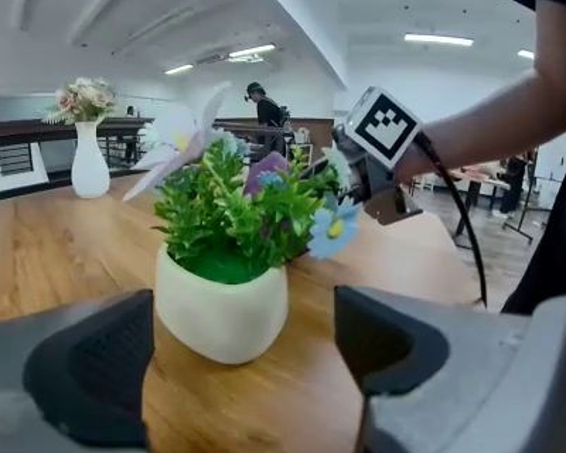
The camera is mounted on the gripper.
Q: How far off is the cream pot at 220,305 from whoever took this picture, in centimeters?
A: 14.6 cm.
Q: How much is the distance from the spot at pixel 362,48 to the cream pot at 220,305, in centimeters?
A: 536.7 cm.
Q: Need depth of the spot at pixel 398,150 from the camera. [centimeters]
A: 21.3 cm.
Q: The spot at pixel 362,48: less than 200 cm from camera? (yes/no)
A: No.
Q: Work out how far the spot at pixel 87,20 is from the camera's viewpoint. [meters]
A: 1.815 m.
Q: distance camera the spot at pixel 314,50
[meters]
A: 2.222 m.
